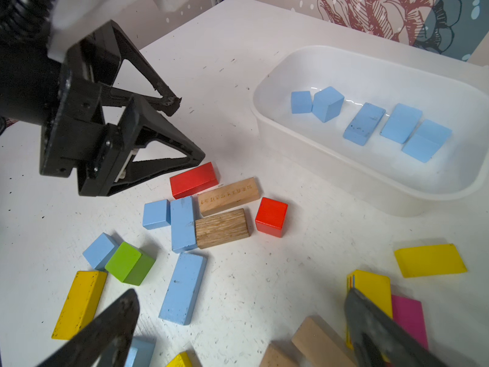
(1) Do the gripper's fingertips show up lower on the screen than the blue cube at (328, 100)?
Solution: Yes.
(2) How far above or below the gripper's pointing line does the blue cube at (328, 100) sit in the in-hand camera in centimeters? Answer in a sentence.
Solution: Seen from the wrist camera, the blue cube at (328, 100) sits off the gripper axis vertically, at 5.3 cm up.
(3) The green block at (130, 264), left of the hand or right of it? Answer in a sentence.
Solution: To reach the green block at (130, 264), the hand has to go left.
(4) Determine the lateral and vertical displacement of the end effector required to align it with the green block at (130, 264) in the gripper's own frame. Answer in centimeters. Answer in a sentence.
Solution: Aligning the claw with the green block at (130, 264) in the gripper's frame takes 11.8 cm left and 8.0 cm down.
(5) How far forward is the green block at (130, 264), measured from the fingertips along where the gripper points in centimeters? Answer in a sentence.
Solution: Along the tool axis, the green block at (130, 264) sits beyond the tool tip by 9.3 cm.
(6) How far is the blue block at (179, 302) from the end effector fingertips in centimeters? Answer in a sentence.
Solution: The distance separating the blue block at (179, 302) from the fingertips is 14.0 cm.
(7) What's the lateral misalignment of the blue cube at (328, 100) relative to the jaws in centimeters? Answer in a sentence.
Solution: Compared with the fingertips, the blue cube at (328, 100) sits off to the side by 11.9 cm right.
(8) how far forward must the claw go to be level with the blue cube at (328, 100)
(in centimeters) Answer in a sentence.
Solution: Only counting the approach direction, the blue cube at (328, 100) is forward of the fingertip plane by 24.6 cm.
